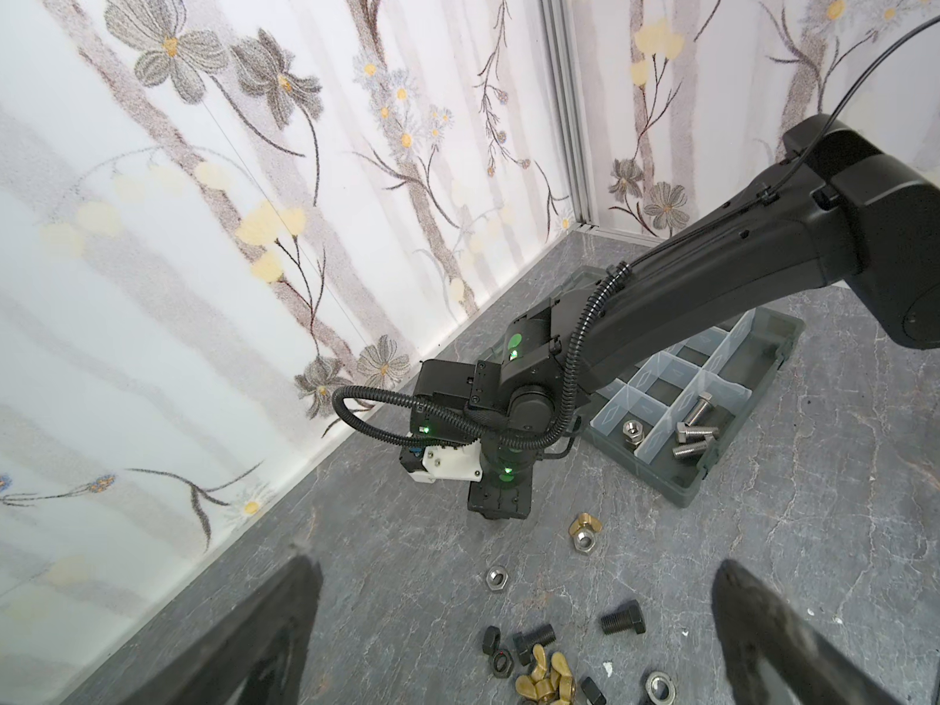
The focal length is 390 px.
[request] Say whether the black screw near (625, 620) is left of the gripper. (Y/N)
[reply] N
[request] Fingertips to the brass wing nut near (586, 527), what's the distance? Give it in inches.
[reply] 15.6 inches
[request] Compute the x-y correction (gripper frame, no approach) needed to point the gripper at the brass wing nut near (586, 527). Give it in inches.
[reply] right by 3.4 inches, down by 11.5 inches
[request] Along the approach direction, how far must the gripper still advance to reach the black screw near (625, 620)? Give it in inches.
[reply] 6.6 inches
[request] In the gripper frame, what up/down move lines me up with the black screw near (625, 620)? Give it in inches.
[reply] down by 12.0 inches
